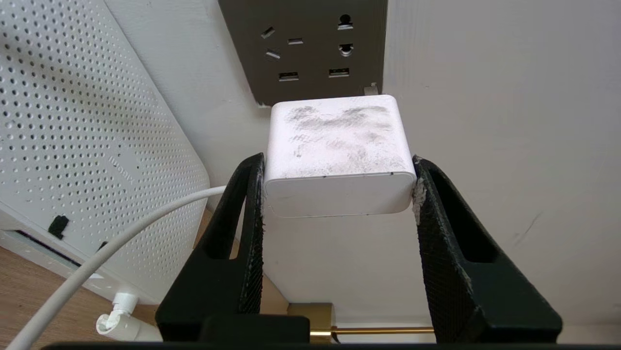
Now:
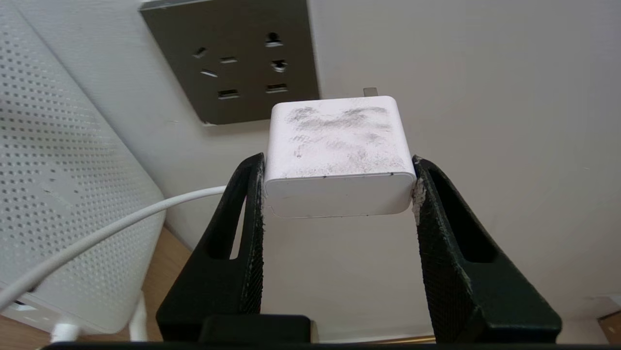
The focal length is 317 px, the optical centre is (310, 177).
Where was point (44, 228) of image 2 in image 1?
[112, 201]
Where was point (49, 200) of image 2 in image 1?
[116, 174]
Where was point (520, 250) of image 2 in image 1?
[557, 249]
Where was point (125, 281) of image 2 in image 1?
[176, 255]
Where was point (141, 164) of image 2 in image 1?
[192, 142]
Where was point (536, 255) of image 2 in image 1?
[574, 255]
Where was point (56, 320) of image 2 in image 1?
[117, 288]
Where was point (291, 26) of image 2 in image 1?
[365, 8]
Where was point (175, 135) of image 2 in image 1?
[229, 115]
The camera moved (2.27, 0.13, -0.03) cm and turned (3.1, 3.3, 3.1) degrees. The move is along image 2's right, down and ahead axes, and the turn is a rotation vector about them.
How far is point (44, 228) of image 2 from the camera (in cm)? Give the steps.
In image 1: (112, 201)
Lens distortion: small
Without the rotation = (112, 201) rotated by (-3.1, -3.3, -3.1) degrees = (86, 231)
Disparity in x = 86 − 44 = 42 px
Pixels from centre = 86 − 310 = -224 px
Depth = (focal length × move right − pixels from centre × move ahead) ÷ disparity = (317 × 2.27 − (-224) × (-0.03)) ÷ 42 = (719.59 − 6.72) ÷ 42 = 712.87 ÷ 42 = 17.0 cm
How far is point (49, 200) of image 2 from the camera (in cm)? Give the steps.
In image 1: (116, 174)
Lens distortion: small
Without the rotation = (116, 174) rotated by (-3.1, -3.3, -3.1) degrees = (90, 203)
Disparity in x = 90 − 49 = 41 px
Pixels from centre = 90 − 310 = -220 px
Depth = (focal length × move right − pixels from centre × move ahead) ÷ disparity = (317 × 2.27 − (-220) × (-0.03)) ÷ 41 = (719.59 − 6.6) ÷ 41 = 712.99 ÷ 41 = 17.4 cm
